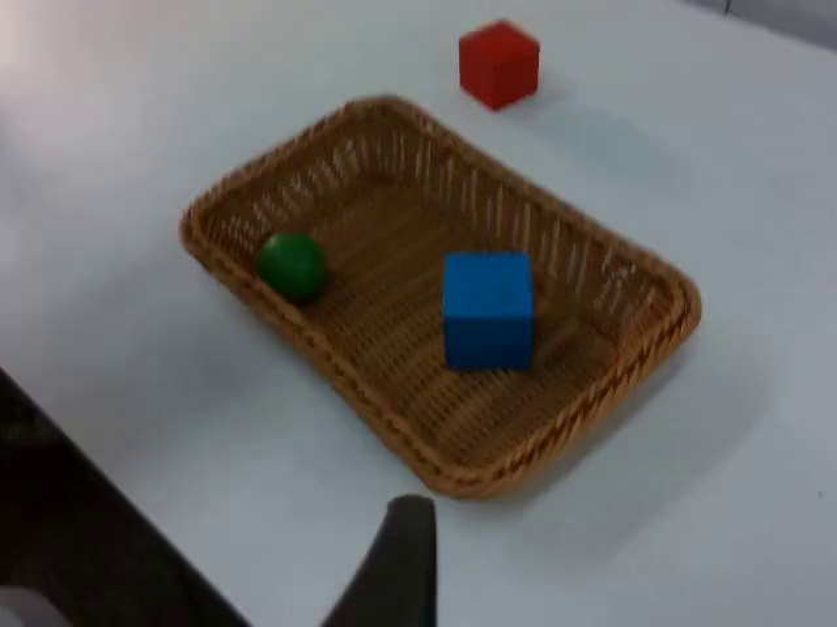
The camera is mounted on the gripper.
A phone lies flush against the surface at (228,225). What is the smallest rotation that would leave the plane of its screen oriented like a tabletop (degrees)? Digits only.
71
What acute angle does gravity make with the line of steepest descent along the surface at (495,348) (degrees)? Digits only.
2
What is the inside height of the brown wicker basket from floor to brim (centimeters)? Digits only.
5.4
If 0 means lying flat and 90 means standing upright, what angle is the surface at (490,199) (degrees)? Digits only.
75
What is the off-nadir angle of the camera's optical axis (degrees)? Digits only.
42
